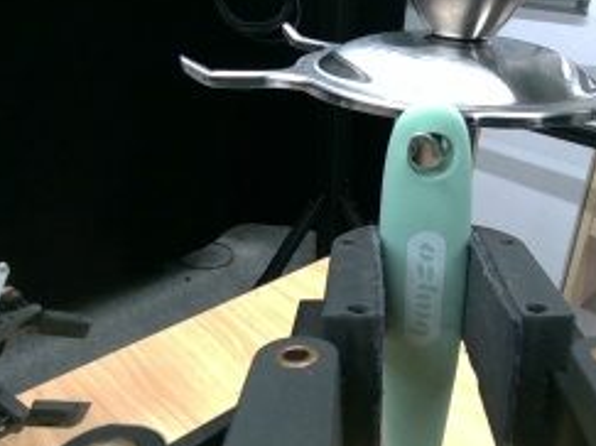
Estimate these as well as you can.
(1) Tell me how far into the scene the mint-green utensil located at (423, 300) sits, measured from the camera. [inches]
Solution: 4.1 inches
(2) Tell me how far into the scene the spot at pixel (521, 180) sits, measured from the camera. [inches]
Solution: 59.8 inches
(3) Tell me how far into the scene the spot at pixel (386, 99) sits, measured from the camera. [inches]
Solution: 3.9 inches
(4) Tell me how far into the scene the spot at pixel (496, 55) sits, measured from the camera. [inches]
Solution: 4.9 inches
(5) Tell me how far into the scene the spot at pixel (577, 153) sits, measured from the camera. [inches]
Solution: 53.6 inches
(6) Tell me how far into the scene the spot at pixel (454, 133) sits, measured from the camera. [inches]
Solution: 3.6 inches
